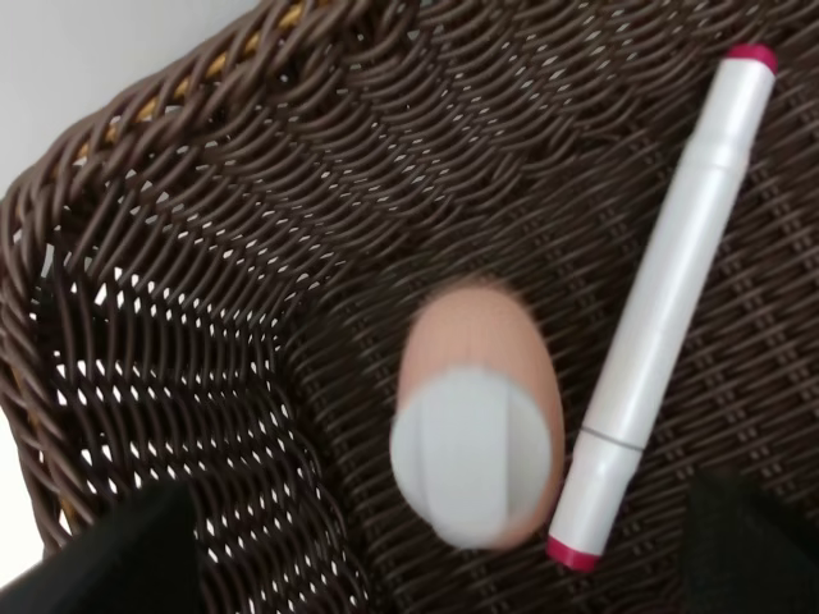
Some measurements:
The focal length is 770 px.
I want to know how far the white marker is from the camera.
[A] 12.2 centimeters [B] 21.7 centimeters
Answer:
B
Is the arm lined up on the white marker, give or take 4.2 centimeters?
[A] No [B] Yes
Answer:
A
